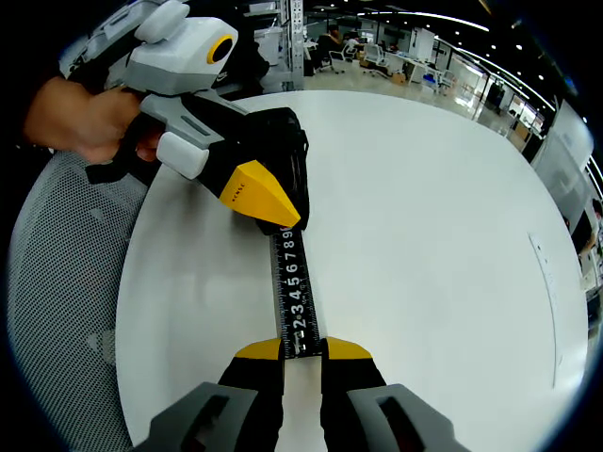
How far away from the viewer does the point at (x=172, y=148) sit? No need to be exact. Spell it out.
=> Nine centimetres.
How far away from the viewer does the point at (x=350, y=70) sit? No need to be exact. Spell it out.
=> Two hundred seventy-six centimetres.
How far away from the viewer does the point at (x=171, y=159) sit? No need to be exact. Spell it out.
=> Nine centimetres.
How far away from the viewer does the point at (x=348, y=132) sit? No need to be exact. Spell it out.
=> Twenty-four centimetres.
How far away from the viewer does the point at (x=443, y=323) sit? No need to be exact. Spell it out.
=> Twelve centimetres.
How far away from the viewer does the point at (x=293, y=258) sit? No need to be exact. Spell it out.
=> Thirteen centimetres.
